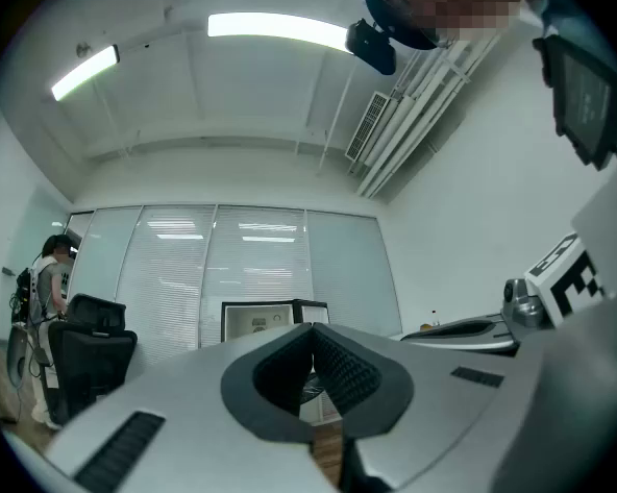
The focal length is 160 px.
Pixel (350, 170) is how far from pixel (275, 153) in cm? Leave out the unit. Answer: 125
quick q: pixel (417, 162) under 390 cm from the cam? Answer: Yes
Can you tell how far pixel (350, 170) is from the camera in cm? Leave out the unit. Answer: 240
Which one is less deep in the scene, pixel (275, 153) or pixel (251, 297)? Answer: pixel (251, 297)
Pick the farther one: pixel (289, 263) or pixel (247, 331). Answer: pixel (289, 263)
